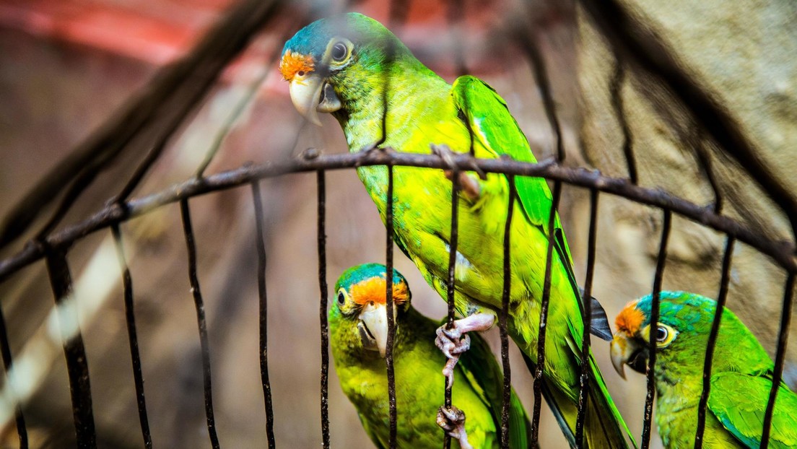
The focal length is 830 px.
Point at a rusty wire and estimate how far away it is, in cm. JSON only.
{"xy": [543, 317], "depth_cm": 34.4}
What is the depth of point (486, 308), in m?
0.463
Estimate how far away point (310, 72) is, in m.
0.456
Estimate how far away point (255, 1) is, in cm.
31.4
